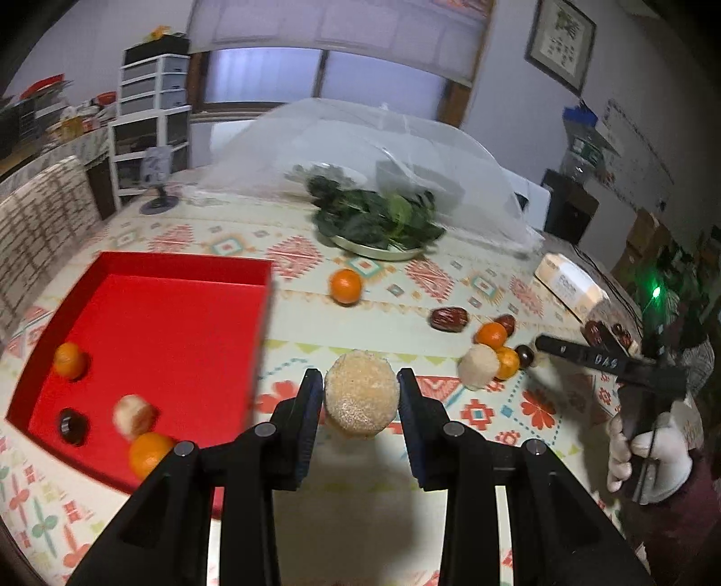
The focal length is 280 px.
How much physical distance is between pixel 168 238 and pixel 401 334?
340mm

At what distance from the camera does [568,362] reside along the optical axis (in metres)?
0.30

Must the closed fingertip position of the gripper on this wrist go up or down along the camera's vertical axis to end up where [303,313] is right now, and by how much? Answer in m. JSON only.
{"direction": "up", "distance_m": 0.026}

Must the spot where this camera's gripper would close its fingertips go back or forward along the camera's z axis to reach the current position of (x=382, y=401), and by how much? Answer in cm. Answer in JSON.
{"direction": "back", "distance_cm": 2.9}

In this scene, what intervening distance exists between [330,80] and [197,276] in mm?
1449

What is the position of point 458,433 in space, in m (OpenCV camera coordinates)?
(0.030, 0.039, 0.073)

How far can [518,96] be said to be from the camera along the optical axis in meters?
1.02

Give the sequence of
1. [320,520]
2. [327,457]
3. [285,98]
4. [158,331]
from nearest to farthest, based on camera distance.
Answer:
[320,520]
[327,457]
[158,331]
[285,98]

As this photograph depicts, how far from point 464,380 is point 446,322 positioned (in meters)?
0.07

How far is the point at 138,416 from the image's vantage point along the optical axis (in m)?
0.13

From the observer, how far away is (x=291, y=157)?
45.4 centimetres

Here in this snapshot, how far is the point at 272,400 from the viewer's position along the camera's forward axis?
197mm

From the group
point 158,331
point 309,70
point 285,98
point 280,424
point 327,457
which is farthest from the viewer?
point 285,98

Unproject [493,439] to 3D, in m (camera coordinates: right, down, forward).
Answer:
(0.119, 0.119, 0.203)

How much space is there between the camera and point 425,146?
18.96 inches

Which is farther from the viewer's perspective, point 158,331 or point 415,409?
point 158,331

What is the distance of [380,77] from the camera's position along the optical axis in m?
1.12

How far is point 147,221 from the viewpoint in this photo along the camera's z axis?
0.34 m

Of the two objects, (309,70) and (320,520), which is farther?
(309,70)

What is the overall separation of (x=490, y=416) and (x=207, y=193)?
528 mm

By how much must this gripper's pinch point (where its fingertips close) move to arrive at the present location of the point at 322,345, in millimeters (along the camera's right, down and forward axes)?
(-33, 3, 117)

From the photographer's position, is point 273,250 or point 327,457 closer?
point 327,457

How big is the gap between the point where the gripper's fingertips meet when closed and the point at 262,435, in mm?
65

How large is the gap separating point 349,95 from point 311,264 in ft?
4.51

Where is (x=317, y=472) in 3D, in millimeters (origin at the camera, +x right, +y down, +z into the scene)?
(-29, 115, 162)

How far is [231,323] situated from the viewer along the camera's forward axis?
23.8cm

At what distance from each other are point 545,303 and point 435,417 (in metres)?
0.44
